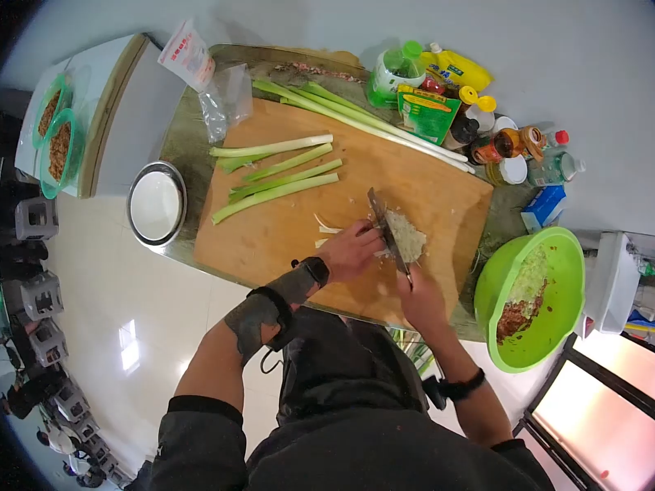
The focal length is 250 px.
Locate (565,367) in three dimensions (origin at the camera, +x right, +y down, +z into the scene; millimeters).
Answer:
(2130, 1164, 1310)

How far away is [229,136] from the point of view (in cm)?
50.5

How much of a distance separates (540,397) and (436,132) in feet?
8.437

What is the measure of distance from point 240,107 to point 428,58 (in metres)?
0.423

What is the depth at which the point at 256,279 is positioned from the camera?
55.1 centimetres

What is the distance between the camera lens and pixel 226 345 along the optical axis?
27.7cm

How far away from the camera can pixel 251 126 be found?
50.3 cm

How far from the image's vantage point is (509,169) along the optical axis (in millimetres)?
452

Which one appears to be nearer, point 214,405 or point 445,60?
point 214,405

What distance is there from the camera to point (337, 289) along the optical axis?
1.807 ft

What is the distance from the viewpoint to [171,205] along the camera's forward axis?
1.762 ft

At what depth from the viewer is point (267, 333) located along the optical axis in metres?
0.345

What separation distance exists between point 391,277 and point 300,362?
27.2 centimetres

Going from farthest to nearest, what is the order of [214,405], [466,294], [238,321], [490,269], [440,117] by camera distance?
[466,294], [490,269], [440,117], [238,321], [214,405]

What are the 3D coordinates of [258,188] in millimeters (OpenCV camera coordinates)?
(-149, -121, 518)

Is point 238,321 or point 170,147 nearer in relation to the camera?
point 238,321

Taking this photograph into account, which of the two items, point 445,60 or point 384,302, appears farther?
point 384,302

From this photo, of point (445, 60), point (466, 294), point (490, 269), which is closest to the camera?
point (445, 60)

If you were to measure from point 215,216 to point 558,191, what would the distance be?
90.2 cm

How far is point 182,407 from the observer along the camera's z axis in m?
0.204

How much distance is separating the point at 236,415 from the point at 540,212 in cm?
75.7

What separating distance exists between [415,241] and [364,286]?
14.8 cm

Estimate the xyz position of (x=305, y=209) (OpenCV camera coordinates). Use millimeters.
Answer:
(-46, -76, 530)
